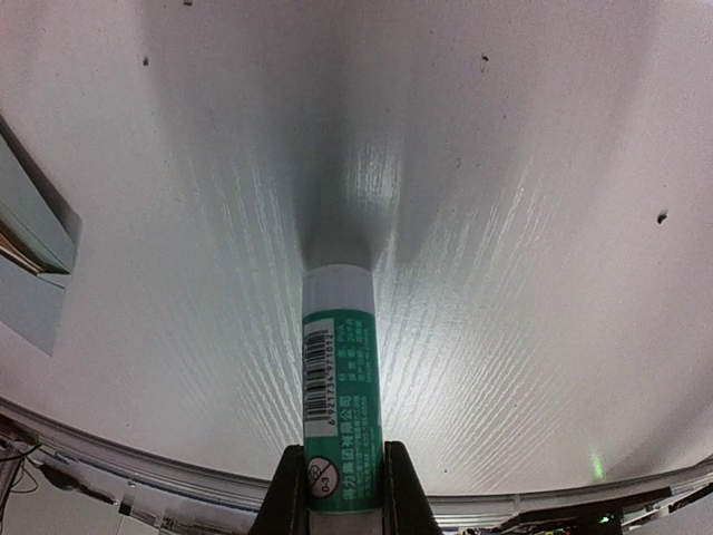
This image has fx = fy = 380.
Is the glue stick at (342,368) or is the surface at (184,394) the farther one from the camera?
The surface at (184,394).
What is the true 3D distance from the surface at (184,394) to the glue stick at (342,368)? A rough figure will do.
13 cm.
distance from camera to the surface at (471,458)? A rough figure will do.
21 cm.
Work out how far the surface at (401,361) is from the camera's viewpoint. A rough figure will do.
14 cm.
